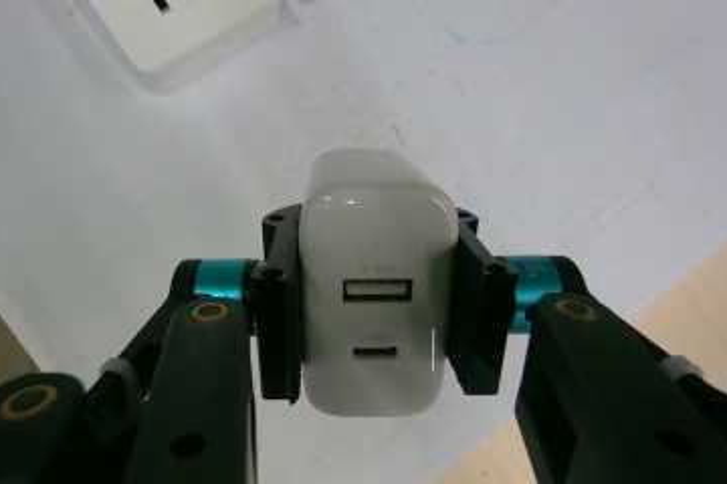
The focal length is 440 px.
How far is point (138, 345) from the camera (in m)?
0.075
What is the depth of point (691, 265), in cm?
28.8
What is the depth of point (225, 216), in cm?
24.6
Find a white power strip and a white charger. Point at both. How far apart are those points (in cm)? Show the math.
White power strip: pixel (176, 35), depth ~ 21.8 cm
White charger: pixel (378, 220), depth ~ 8.8 cm
Gap across the image ~ 13.0 cm
Depth gap = 21.8 - 8.8 = 13.0 cm
Straight-line distance = sqrt(gap across the image**2 + depth gap**2) = sqrt(13.0**2 + 13.0**2) = 18.4 cm
